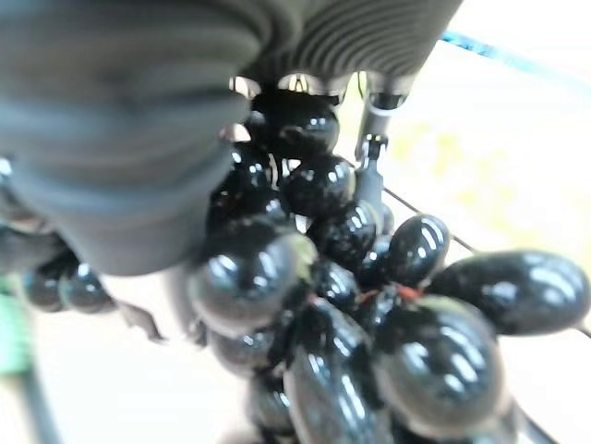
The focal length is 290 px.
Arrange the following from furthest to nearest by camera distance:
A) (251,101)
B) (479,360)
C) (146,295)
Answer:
(251,101), (146,295), (479,360)

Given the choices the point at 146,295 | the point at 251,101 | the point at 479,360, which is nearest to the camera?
the point at 479,360

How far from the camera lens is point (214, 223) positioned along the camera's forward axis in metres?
0.10

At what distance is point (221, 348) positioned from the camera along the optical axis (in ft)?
0.30

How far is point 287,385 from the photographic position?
8.1cm

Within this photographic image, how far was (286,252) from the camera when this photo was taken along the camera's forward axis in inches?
3.03

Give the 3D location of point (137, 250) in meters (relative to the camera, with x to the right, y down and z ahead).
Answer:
(-0.037, 0.004, 0.075)

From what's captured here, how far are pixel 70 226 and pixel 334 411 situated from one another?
0.248ft

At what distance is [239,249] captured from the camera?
0.08 m

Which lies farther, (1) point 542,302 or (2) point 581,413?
(2) point 581,413

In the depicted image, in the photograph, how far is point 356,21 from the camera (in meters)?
0.09

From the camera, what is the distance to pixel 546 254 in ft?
0.27

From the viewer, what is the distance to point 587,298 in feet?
0.25

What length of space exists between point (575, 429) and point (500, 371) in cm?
15.6

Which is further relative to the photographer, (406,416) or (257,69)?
(257,69)

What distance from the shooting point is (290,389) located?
8.0 centimetres

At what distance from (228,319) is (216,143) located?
0.146ft

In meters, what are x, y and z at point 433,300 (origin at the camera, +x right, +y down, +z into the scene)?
(0.039, 0.016, 0.075)

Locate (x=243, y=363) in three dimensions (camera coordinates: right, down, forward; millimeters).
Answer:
(-12, 38, 88)

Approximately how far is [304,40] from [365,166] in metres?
0.06

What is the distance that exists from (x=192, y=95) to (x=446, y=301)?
7.7 centimetres

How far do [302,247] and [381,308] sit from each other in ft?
0.09
